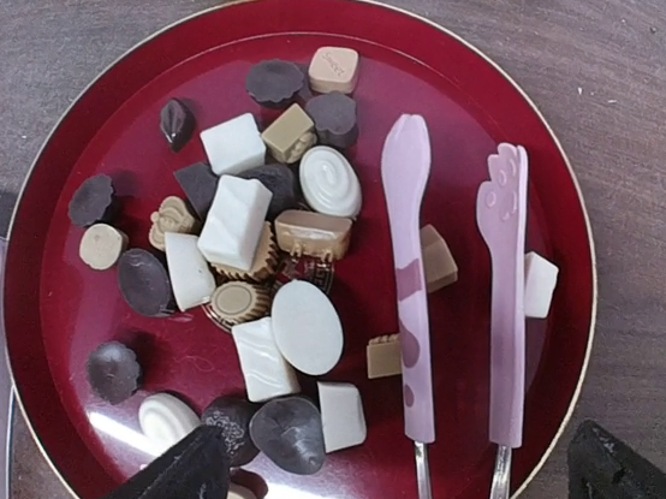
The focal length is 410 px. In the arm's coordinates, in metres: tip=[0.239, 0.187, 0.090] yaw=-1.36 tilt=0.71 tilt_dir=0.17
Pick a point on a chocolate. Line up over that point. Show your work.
Chocolate: pixel (286, 429)
Where the gripper would land: (391, 412)
Gap right in the image ≈ -0.042 m
Gap up in the image ≈ -0.005 m
Image right, in the arm's axes = (cos(yaw), sin(yaw)) = (cos(-1.36), sin(-1.36)) = (0.209, -0.978)
Image up, in the arm's axes = (-sin(yaw), cos(yaw)) = (0.978, 0.209)
Move = gap right × image right + gap up × image up = -0.042 × (0.209, -0.978) + (-0.005) × (0.978, 0.209) = (-0.014, 0.040) m
Goal = tip + move = (0.239, 0.187) + (-0.014, 0.040) = (0.225, 0.227) m
Length of the move = √((-0.014)² + 0.040²) = 0.042 m
Lined up already (within 0.02 m)? 0.042 ≥ 0.02, so no
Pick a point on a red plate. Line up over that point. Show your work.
Red plate: pixel (65, 307)
Where the gripper would land: (391, 412)
Gap right in the image ≈ -0.177 m
Gap up in the image ≈ 0.041 m
Image right, in the arm's axes = (cos(yaw), sin(yaw)) = (cos(-1.36), sin(-1.36)) = (0.209, -0.978)
Image up, in the arm's axes = (-sin(yaw), cos(yaw)) = (0.978, 0.209)
Move = gap right × image right + gap up × image up = -0.177 × (0.209, -0.978) + 0.041 × (0.978, 0.209) = (0.003, 0.182) m
Goal = tip + move = (0.239, 0.187) + (0.003, 0.182) = (0.242, 0.369) m
Length of the move = √(0.003² + 0.182²) = 0.182 m
Lined up already (within 0.02 m)? 0.182 ≥ 0.02, so no
